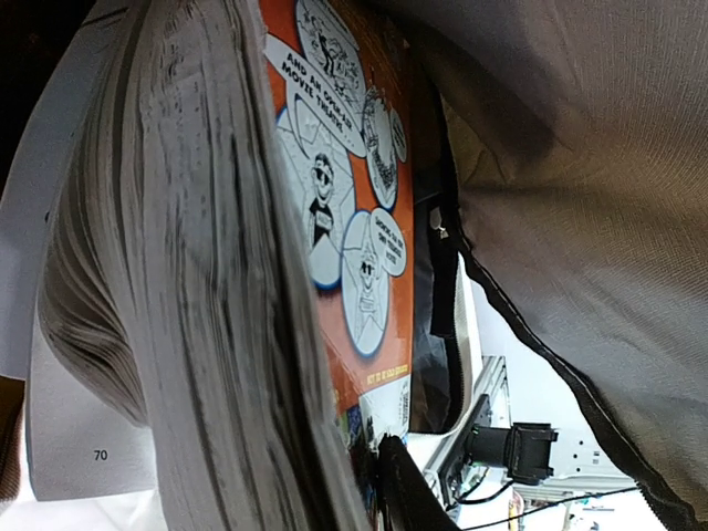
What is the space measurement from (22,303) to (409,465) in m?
0.139

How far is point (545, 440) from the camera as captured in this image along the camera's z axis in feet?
1.338

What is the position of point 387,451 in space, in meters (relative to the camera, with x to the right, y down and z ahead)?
(0.011, 0.047, 0.083)

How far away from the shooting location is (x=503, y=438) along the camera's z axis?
1.537 feet

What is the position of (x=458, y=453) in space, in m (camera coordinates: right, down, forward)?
(0.161, 0.274, 0.468)

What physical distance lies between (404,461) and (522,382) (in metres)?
0.653

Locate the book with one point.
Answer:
[332,222]

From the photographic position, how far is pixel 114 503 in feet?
0.426

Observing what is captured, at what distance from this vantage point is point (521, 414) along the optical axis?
636 millimetres

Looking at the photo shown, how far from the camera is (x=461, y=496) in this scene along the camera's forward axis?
478mm

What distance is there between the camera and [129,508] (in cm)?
13.4

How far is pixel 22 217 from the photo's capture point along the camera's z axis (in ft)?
0.339

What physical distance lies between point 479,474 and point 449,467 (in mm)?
124

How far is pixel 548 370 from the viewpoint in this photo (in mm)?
579
